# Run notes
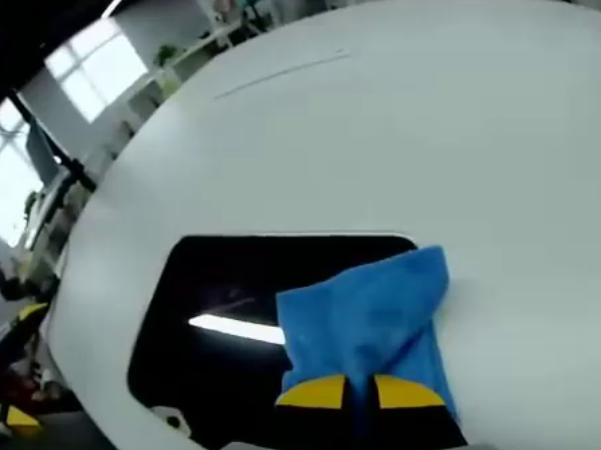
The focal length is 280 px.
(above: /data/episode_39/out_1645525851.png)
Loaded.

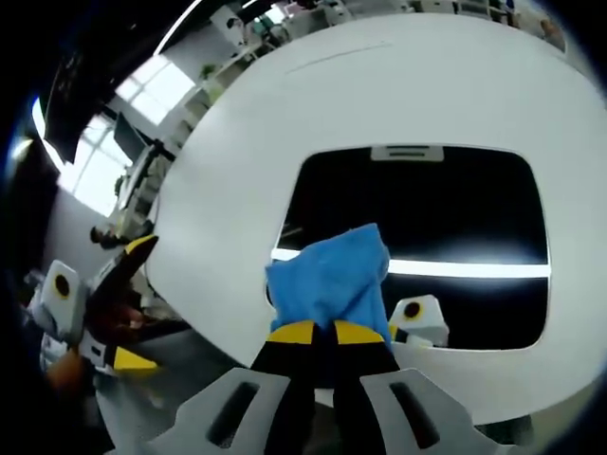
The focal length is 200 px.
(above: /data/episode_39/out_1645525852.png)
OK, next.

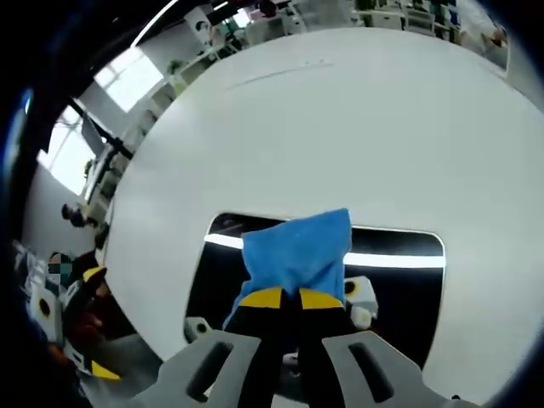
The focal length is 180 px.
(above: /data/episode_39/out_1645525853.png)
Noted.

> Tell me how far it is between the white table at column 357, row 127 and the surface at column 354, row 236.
around 133 mm
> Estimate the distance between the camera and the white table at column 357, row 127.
around 185 mm
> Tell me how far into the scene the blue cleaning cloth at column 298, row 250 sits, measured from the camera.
around 111 mm
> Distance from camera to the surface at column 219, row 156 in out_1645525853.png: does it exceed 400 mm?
no
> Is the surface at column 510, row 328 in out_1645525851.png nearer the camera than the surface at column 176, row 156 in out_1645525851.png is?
yes
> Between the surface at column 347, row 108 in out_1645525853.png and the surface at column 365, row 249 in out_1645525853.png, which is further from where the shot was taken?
the surface at column 347, row 108 in out_1645525853.png
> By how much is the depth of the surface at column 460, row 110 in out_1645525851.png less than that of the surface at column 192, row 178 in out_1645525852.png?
161 mm
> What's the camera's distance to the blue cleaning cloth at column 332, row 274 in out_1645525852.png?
around 111 mm
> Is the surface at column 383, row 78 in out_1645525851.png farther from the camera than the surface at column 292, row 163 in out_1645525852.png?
yes
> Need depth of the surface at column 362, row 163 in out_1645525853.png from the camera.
around 163 mm
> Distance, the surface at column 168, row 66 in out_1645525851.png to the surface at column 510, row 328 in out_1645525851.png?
around 4095 mm
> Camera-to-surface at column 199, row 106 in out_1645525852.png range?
around 3265 mm
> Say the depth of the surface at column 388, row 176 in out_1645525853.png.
around 147 mm
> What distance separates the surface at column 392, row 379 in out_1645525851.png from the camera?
around 91 mm
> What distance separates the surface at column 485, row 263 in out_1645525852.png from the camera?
around 95 mm
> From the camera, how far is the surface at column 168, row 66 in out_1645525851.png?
around 3015 mm
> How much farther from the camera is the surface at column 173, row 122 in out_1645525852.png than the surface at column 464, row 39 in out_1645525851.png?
2898 mm
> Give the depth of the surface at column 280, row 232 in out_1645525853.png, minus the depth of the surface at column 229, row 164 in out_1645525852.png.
-176 mm
